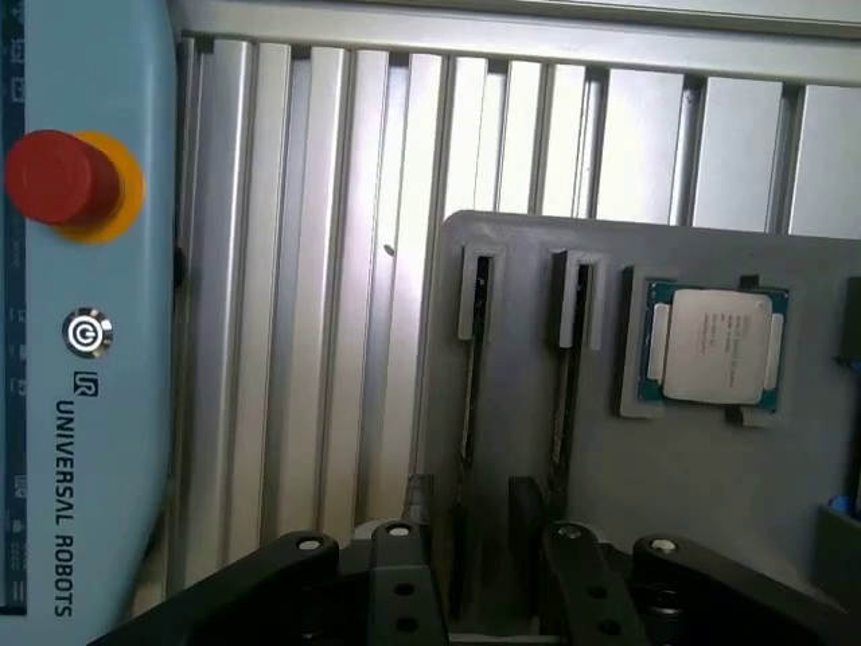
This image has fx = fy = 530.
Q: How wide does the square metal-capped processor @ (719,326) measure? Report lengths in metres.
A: 0.038 meters
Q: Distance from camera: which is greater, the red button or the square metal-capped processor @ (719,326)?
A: the square metal-capped processor
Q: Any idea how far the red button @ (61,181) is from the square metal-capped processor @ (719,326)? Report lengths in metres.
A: 0.228 meters
